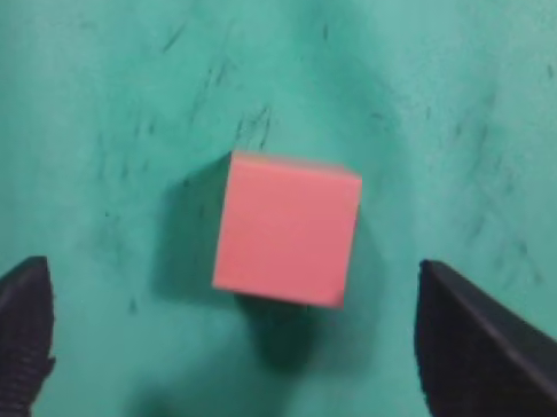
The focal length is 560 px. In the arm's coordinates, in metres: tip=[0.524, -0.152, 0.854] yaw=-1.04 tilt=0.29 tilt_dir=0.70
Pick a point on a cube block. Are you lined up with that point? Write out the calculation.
Cube block: pixel (288, 229)
Spot straight below the gripper: (232, 242)
Offset right in the image: about 0.013 m
Offset up in the image: about 0.003 m
Image right, in the arm's axes = (cos(yaw), sin(yaw)) = (cos(-1.04), sin(-1.04)) = (0.506, -0.862)
Image up, in the arm's axes = (-sin(yaw), cos(yaw)) = (0.862, 0.506)
Move = offset right * image right + offset up * image up = 0.013 * (0.506, -0.862) + 0.003 * (0.862, 0.506) = (0.009, -0.010) m
Target = tip + move = (0.524, -0.152) + (0.009, -0.010) = (0.533, -0.162) m
Length of the move = sqrt(0.009^2 + (-0.010)^2) = 0.013 m
Lined up (within 0.02 m)? 0.013 < 0.02, so yes
